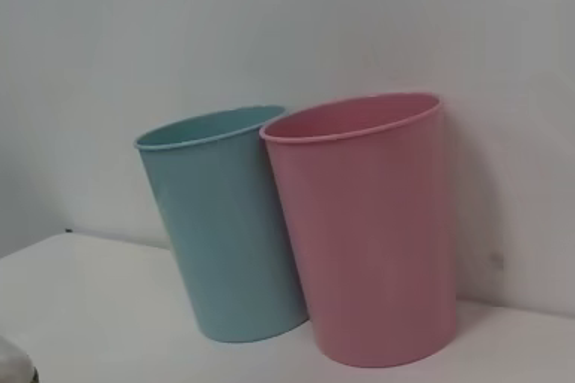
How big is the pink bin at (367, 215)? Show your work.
Real size ~ 26.4 cm
Opposite edges: (346, 100), (415, 359)
Apparent size = sqrt((415 - 346)**2 + (359 - 100)**2) = 268 px
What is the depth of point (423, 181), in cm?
49.6
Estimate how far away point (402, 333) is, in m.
0.54
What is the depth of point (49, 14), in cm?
85.7
